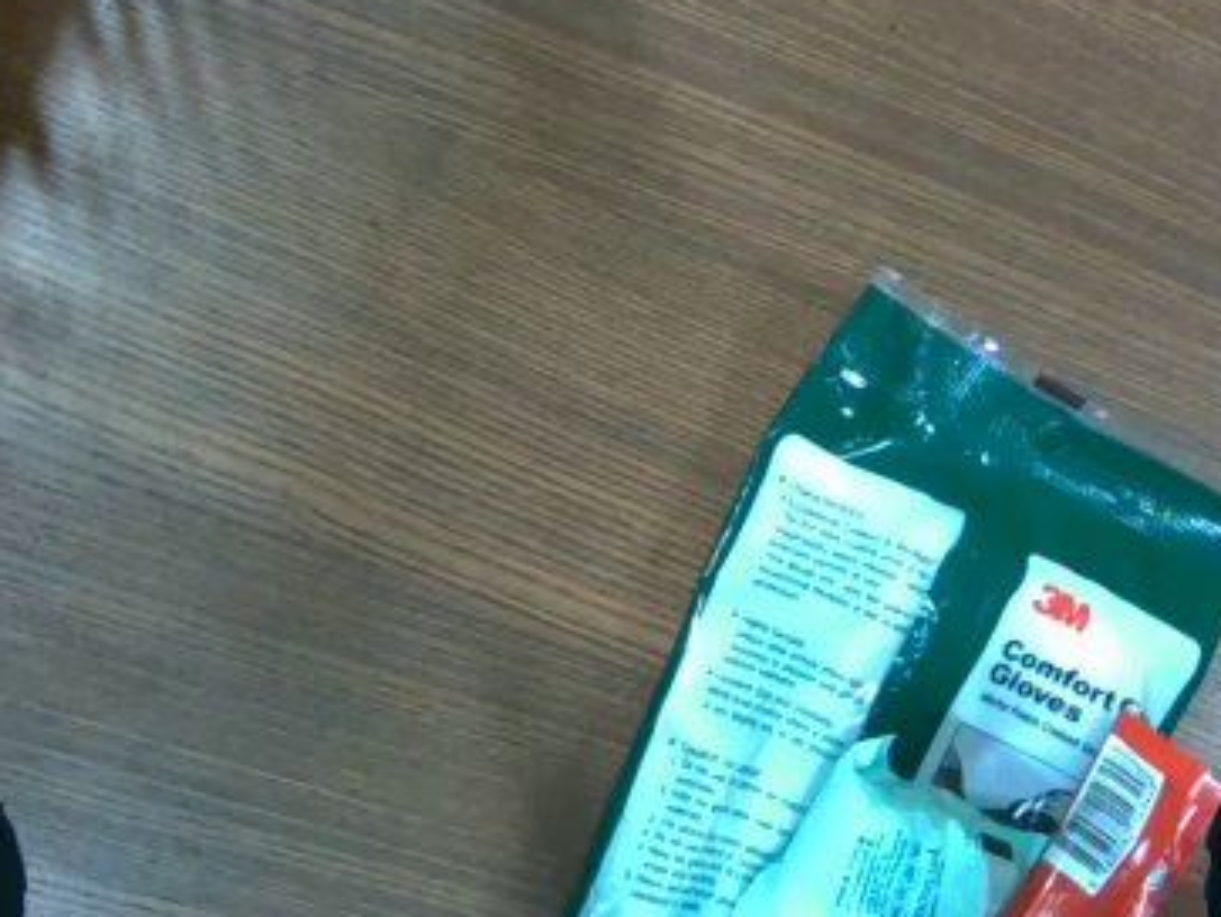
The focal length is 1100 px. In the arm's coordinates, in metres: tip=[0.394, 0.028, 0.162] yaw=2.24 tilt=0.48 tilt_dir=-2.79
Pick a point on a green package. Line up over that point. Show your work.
Green package: at (969, 578)
Going straight down, the gripper lands at: (519, 593)
Error right in the image ≈ 0.110 m
Error up in the image ≈ 0.005 m
Image right, in the arm's axes = (cos(yaw), sin(yaw)) = (cos(2.24), sin(2.24)) = (-0.620, 0.784)
Image up, in the arm's axes = (-sin(yaw), cos(yaw)) = (-0.784, -0.620)
Move = error right × image right + error up × image up = 0.110 × (-0.620, 0.784) + 0.005 × (-0.784, -0.620) = (-0.072, 0.083) m
Goal = tip + move = (0.394, 0.028) + (-0.072, 0.083) = (0.322, 0.111) m
Length of the move = √((-0.072)² + 0.083²) = 0.110 m
Already lined up (within 0.02 m)? 0.110 ≥ 0.02, so no
